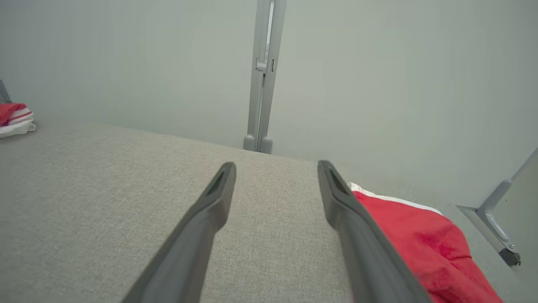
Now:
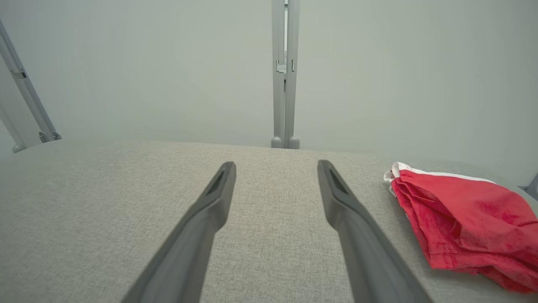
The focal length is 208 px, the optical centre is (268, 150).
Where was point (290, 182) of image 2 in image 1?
[245, 190]
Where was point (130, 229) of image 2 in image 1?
[61, 228]
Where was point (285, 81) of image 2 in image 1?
[263, 79]
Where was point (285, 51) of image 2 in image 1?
[266, 47]
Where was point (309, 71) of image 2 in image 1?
[288, 73]
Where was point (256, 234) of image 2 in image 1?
hidden
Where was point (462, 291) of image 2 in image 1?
out of view
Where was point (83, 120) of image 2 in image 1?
[43, 92]
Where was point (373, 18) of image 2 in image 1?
[357, 29]
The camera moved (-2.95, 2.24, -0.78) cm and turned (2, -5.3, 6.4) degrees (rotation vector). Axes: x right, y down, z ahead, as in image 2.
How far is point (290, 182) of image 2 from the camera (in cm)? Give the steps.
Same point in image 1: (245, 190)
Lens distortion: small
Without the rotation = (245, 190) rotated by (-2, 5.3, -6.4) degrees = (269, 199)
Parallax in x = 269 - 290 = -21 px
Pixels from centre = 269 - 268 = 1 px
Depth = (focal length × move right - pixels from centre × move ahead) / parallax = (208 × (-2.95) - 1 × (-0.78)) / (-21) = (-613.6 - (-0.78)) / (-21) = -612.82 / (-21) = 29.2 cm
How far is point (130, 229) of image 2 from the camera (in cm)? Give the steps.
Same point in image 1: (61, 228)
Lens distortion: too large to triangulate
Depth ≈ 22.6 cm
